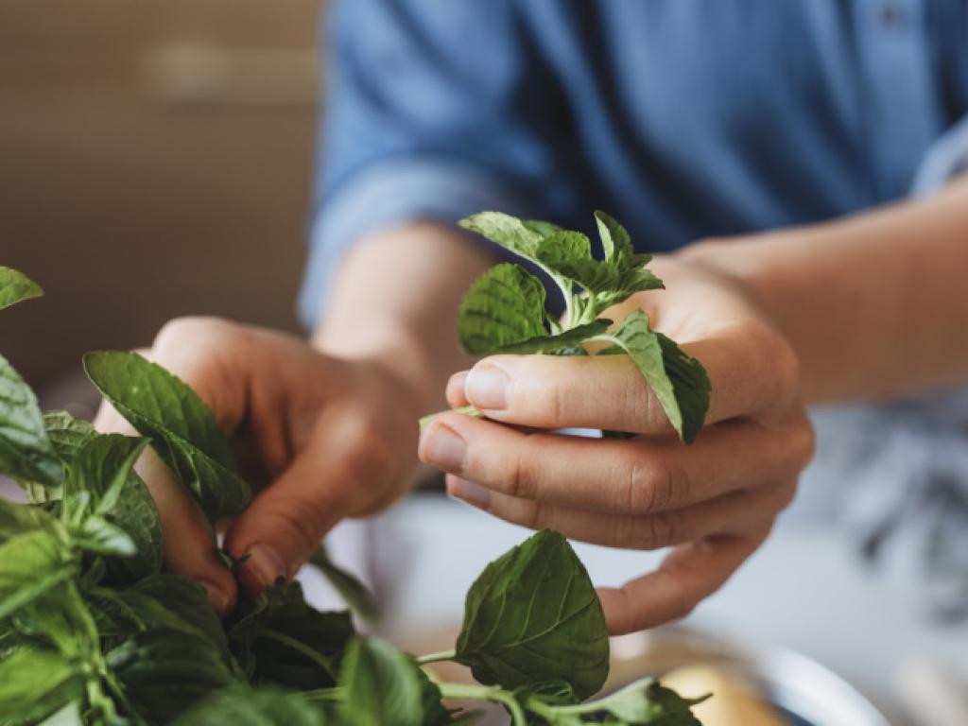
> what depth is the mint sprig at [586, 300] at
Around 354 mm
